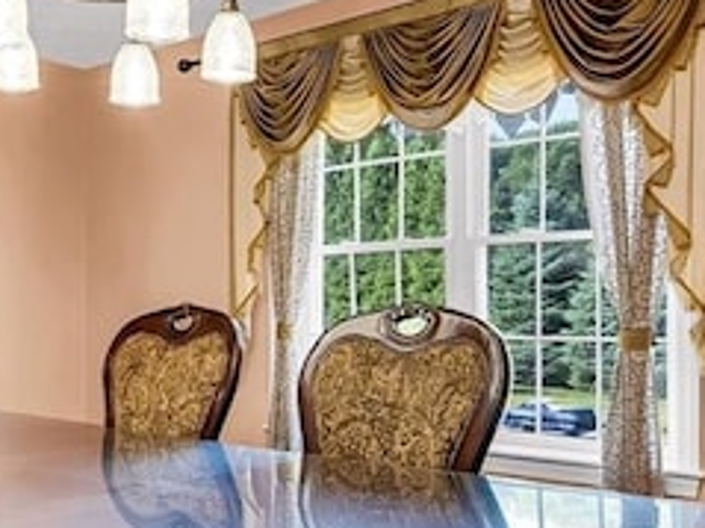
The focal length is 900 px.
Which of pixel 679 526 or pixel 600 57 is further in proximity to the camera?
pixel 600 57

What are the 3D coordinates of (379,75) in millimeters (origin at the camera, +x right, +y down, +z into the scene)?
(82, -726, 3539)

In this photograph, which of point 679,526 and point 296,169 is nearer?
point 679,526

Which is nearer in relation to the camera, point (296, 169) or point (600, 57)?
point (600, 57)

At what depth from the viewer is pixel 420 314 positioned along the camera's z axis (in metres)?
2.26

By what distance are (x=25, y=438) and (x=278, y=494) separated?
0.96m

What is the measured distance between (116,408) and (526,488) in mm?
1311

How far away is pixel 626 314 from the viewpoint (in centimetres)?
297

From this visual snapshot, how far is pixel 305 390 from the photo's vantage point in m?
2.37

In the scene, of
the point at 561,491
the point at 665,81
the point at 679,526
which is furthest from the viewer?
the point at 665,81

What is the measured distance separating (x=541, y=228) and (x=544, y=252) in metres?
0.09

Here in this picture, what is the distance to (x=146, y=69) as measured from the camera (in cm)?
208

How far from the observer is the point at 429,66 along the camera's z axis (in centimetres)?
342

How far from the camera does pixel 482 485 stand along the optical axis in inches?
75.2

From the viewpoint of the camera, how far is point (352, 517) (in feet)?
5.22

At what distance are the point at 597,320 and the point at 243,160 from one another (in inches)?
65.8

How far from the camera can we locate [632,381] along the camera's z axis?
2944 millimetres

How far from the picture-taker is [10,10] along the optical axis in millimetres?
1718

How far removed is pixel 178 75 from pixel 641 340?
2.49m

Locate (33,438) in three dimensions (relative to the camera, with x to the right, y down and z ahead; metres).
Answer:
(-0.88, 0.48, 2.36)

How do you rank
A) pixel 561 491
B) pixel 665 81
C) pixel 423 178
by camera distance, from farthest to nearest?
pixel 423 178, pixel 665 81, pixel 561 491

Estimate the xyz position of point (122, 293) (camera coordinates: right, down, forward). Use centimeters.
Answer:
(-119, 15, 449)

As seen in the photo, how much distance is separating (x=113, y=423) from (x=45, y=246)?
2133 millimetres
